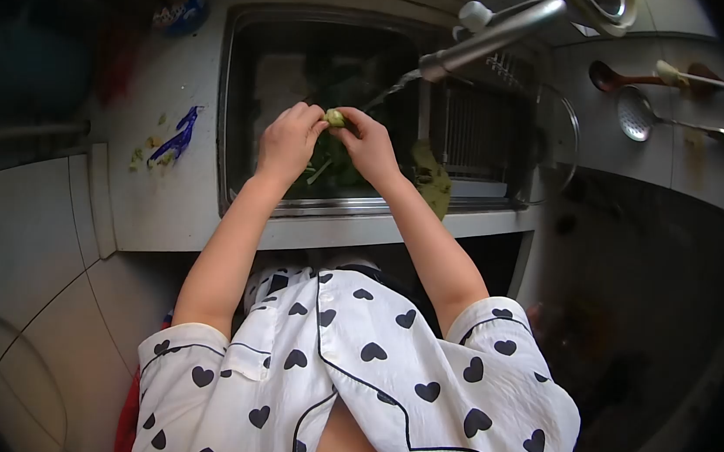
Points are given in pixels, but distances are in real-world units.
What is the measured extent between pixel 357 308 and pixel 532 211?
2.048 ft

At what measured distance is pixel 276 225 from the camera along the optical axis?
1.579 ft

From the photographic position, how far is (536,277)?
0.73m

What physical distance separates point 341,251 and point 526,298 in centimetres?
63.3

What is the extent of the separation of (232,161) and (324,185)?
0.24m

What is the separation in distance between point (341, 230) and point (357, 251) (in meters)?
0.25

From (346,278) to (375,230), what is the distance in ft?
0.65

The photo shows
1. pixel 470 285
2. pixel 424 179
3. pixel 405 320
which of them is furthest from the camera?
pixel 424 179

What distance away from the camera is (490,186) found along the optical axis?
0.62 metres

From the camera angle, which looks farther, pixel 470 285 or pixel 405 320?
pixel 470 285

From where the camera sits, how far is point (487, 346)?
0.724 ft

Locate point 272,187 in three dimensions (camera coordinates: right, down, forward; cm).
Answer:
(-11.1, -4.7, 31.6)

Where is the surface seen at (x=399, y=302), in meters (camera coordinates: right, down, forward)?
(0.045, 0.091, 0.306)

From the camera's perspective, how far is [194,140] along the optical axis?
385 millimetres

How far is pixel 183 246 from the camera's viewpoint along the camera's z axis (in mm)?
425

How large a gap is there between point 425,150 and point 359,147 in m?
0.24

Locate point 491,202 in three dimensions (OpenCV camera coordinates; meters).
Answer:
(0.325, -0.056, 0.615)

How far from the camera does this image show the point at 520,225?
0.65 metres

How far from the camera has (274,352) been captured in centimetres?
24.1

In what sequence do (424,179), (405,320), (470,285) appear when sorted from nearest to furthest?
(405,320) → (470,285) → (424,179)

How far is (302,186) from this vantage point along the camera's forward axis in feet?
2.13

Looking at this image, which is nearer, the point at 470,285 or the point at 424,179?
the point at 470,285
